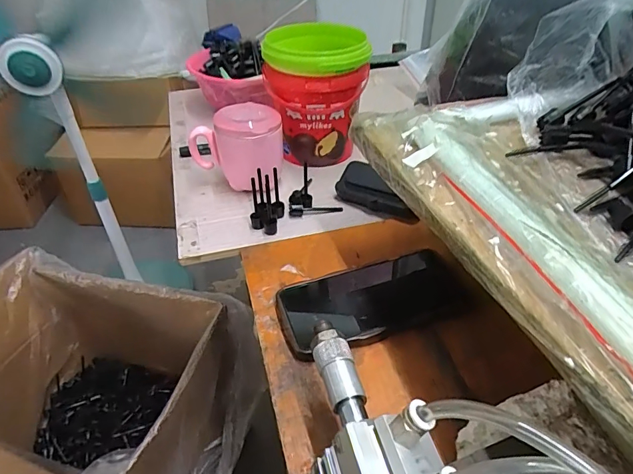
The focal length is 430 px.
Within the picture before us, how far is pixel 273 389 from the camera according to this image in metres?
0.33

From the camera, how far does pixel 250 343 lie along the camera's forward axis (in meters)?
0.75

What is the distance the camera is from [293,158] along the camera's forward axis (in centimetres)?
58.4

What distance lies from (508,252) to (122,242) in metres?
1.32

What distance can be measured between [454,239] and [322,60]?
321 millimetres

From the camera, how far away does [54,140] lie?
1459 millimetres

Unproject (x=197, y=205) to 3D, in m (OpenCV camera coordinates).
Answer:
(-0.148, -0.039, 0.533)

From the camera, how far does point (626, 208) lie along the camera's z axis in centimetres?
24.3

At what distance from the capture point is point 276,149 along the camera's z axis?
511 mm

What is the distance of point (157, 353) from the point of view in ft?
3.40

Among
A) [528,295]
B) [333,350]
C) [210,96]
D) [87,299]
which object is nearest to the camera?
[528,295]

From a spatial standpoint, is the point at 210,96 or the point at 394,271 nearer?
the point at 394,271

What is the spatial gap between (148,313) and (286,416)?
0.62 meters

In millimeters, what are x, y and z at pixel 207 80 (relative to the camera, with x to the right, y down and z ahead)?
(-168, -243, 664)

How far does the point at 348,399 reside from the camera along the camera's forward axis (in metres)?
0.25

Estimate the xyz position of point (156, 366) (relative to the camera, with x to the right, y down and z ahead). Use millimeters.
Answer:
(-388, 315, 1043)

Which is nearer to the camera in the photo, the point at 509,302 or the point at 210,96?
the point at 509,302

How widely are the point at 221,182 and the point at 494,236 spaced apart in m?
0.39

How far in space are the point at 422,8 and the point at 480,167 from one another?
5.340ft

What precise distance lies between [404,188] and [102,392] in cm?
94.7

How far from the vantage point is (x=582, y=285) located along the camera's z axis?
194 mm

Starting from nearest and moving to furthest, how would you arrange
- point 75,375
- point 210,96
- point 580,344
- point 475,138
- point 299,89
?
point 580,344
point 475,138
point 299,89
point 210,96
point 75,375

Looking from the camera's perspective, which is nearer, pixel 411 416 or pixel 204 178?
pixel 411 416
